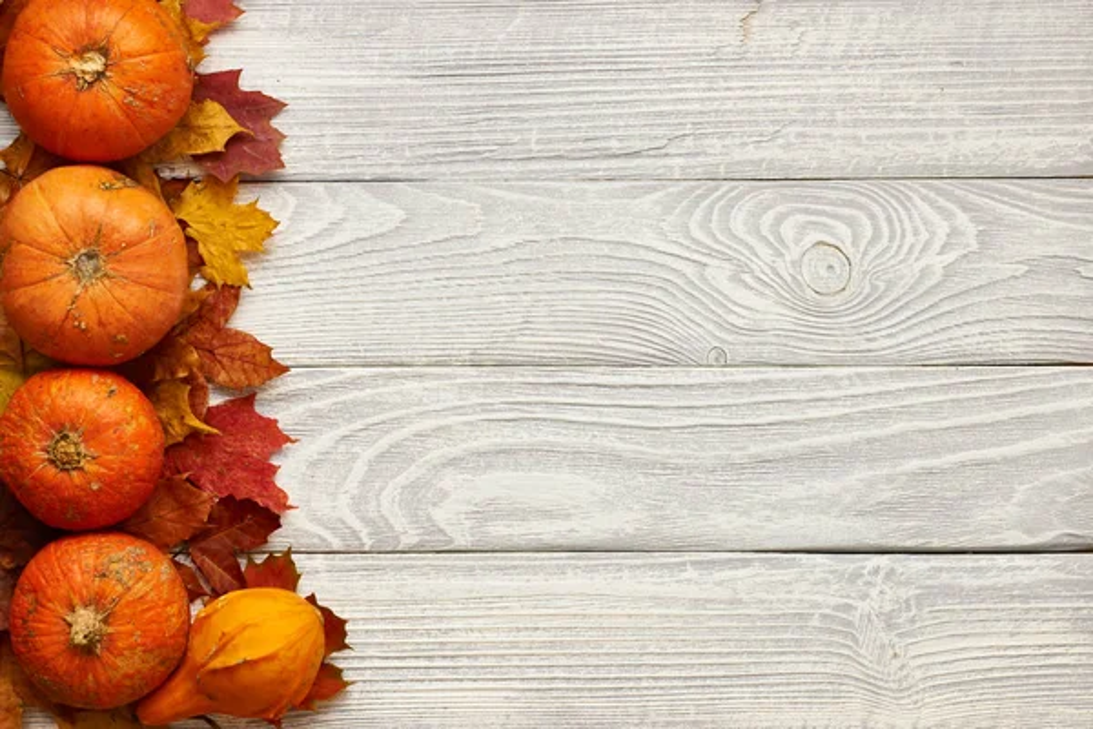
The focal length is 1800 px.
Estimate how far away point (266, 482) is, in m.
1.327
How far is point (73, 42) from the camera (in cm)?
125.7
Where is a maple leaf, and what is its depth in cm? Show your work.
Pixel: (234, 454)
Endpoints: (173, 445), (277, 469)
Apparent size = √((277 − 173)² + (469 − 445)²) = 107 px
True size ≈ 7.8 cm
Depth = focal length × true size ÷ apparent size = 1800 × 7.8 ÷ 107 = 131.2 cm
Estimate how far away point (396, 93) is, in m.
1.355
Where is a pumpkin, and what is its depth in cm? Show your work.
Pixel: (99, 620)
Endpoints: (19, 662), (179, 578)
Apparent size = √((179 − 19)² + (662 − 578)²) = 181 px
True size ≈ 12.5 cm
Depth = focal length × true size ÷ apparent size = 1800 × 12.5 ÷ 181 = 124.3 cm
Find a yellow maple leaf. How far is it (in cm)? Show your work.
Pixel: (223, 228)
Endpoints: (199, 181), (248, 285)
Apparent size = √((248 − 199)² + (285 − 181)²) = 115 px
True size ≈ 8.5 cm
Depth = focal length × true size ÷ apparent size = 1800 × 8.5 ÷ 115 = 133.0 cm
